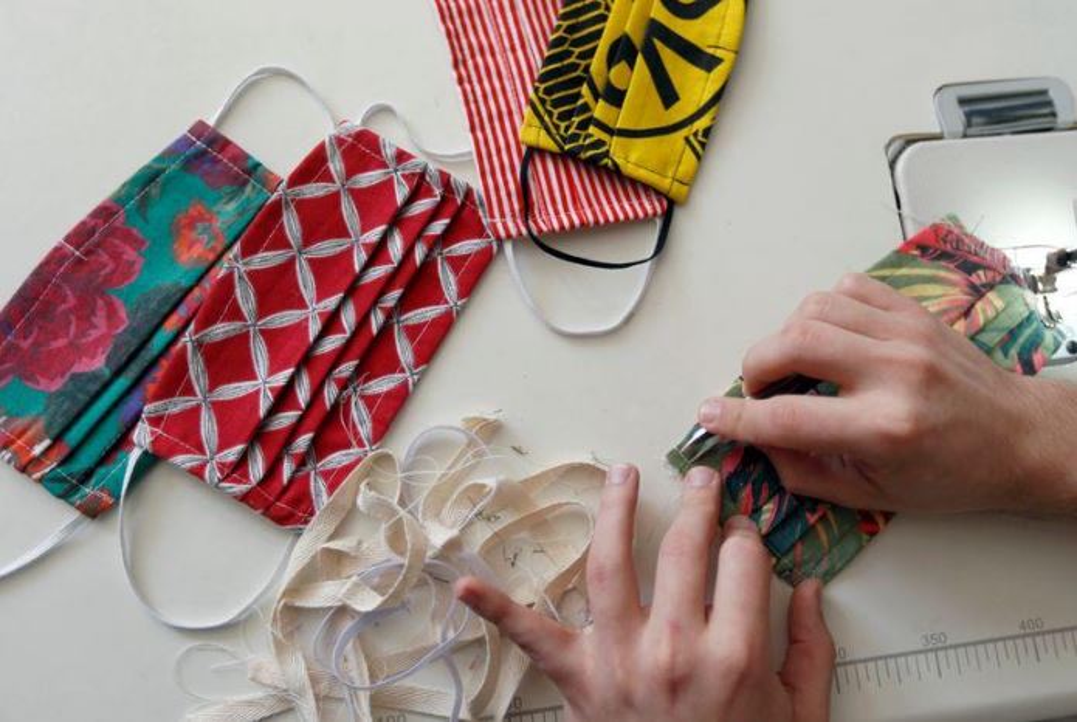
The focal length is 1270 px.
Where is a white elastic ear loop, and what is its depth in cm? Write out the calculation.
Position in the image: (155, 609)
Edge pixels: (120, 521), (248, 614)
Span in pixels = √((248 - 120)² + (614 - 521)²) = 158 px
True span ≈ 7.7 cm
Depth = focal length · true span / span in pixels = 1270 · 7.7 / 158 = 61.9 cm
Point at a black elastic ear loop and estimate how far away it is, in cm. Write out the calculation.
Position in the image: (580, 257)
Edge pixels: (521, 199), (656, 257)
Span in pixels = √((656 - 521)² + (257 - 199)²) = 147 px
True span ≈ 7.6 cm
Depth = focal length · true span / span in pixels = 1270 · 7.6 / 147 = 65.7 cm
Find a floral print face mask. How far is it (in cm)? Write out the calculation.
Position in the image: (956, 304)
Edge pixels: (761, 530), (1006, 257)
Span in pixels = √((1006 - 761)² + (530 - 257)²) = 367 px
True span ≈ 18.4 cm
Depth = focal length · true span / span in pixels = 1270 · 18.4 / 367 = 63.7 cm
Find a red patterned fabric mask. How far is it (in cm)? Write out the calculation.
Position in the image: (318, 327)
Edge pixels: (213, 485), (426, 163)
Span in pixels = √((426 - 213)² + (485 - 163)²) = 386 px
True span ≈ 19.3 cm
Depth = focal length · true span / span in pixels = 1270 · 19.3 / 386 = 63.5 cm
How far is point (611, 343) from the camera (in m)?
0.645
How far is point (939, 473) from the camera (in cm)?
59.3
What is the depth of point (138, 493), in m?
0.621
